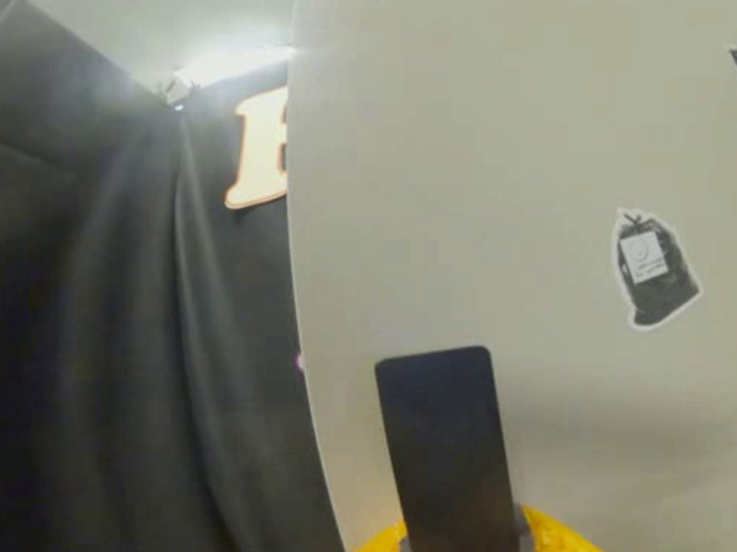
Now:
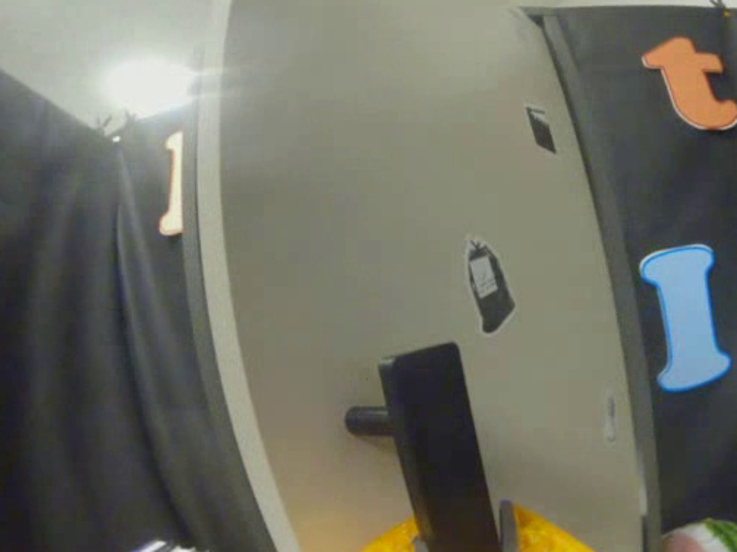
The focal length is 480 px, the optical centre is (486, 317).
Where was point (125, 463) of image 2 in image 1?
[172, 468]
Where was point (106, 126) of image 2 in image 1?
[168, 92]
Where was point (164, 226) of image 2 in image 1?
[231, 199]
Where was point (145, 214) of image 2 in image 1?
[209, 186]
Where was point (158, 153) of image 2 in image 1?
[227, 120]
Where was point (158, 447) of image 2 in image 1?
[213, 451]
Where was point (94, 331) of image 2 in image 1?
[145, 316]
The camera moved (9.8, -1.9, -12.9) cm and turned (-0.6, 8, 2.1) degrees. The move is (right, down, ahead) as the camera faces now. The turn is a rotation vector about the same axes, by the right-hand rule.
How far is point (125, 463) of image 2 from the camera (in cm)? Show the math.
Match in image 1: (172, 468)
Lens distortion: too large to triangulate
Estimated depth ≈ 73.0 cm
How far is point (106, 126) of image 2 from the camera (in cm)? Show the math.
Match in image 1: (168, 92)
Lens distortion: too large to triangulate
Estimated depth ≈ 82.1 cm
